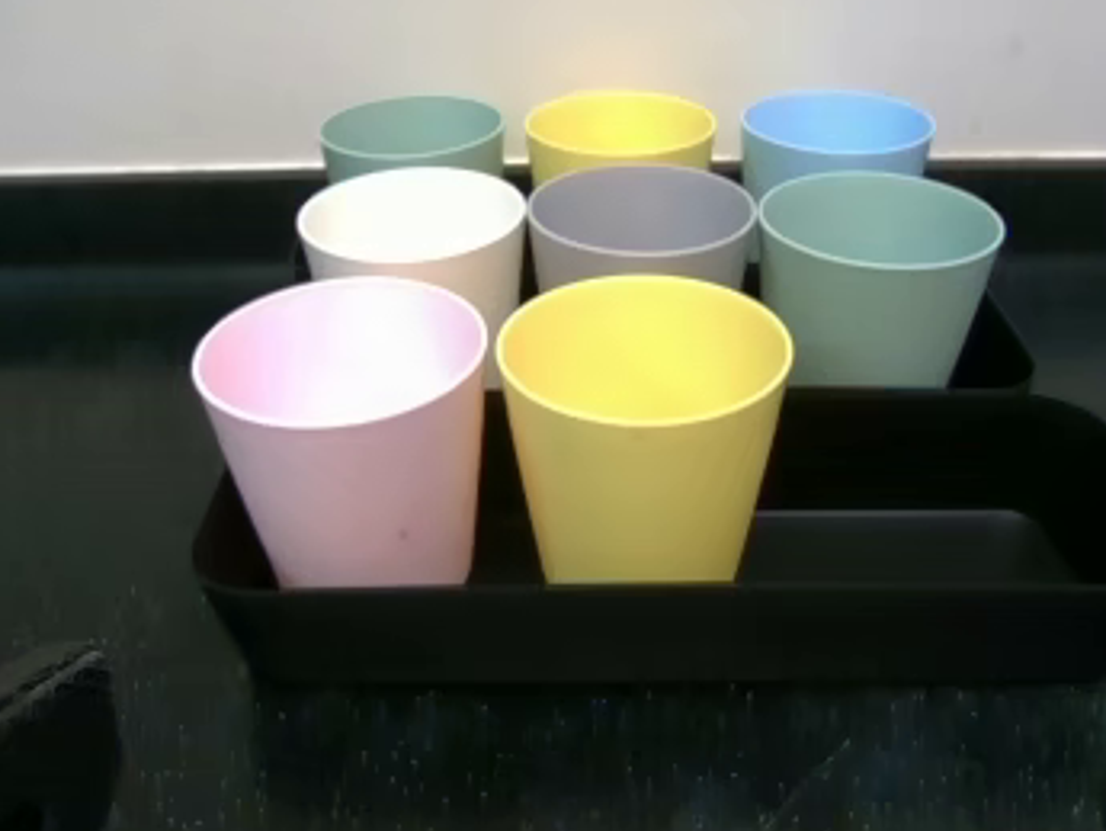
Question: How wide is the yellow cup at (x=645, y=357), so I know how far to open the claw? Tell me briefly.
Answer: Approximately 6.3 cm.

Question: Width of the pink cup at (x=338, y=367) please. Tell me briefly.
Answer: 6.5 cm wide.

